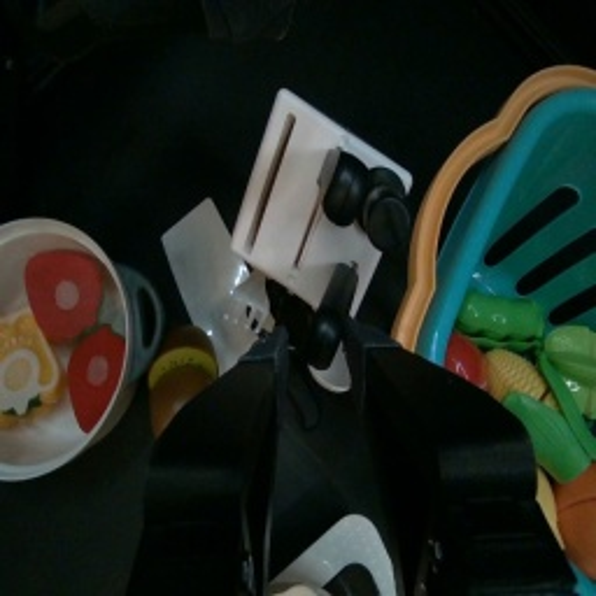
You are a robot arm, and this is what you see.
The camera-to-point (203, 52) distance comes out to 33.2 cm.
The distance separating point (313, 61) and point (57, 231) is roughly 23.6 cm.
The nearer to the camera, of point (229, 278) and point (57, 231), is point (57, 231).
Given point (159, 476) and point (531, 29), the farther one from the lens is point (531, 29).
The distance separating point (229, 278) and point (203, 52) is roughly 16.5 cm.
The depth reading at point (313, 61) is 33.3 cm.
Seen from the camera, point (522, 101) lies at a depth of 18.1 cm.
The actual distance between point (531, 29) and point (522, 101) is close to 20.3 cm.
